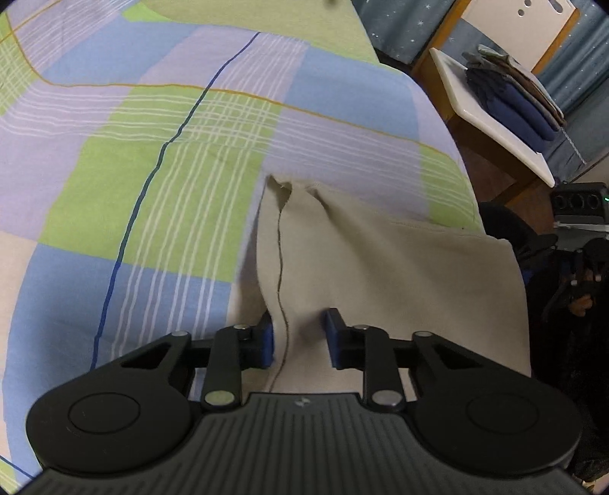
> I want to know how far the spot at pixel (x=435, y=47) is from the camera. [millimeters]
Looking through the camera, the spot at pixel (x=435, y=47) is about 678 mm away.
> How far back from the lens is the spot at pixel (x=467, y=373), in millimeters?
Looking through the camera, the spot at pixel (x=467, y=373) is about 65 mm away.
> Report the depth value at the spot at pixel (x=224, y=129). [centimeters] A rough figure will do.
From the viewpoint of this photo, the spot at pixel (x=224, y=129) is 21 cm away.
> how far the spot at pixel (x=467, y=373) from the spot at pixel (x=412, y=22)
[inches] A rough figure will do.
The real-world distance between the spot at pixel (x=467, y=373) and the spot at pixel (x=412, y=22) is approximately 62 in.
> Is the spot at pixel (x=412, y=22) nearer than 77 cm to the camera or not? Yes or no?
no
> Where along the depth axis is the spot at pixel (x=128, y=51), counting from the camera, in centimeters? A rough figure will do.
The z-distance from the camera to the spot at pixel (x=128, y=51) is 22 cm.
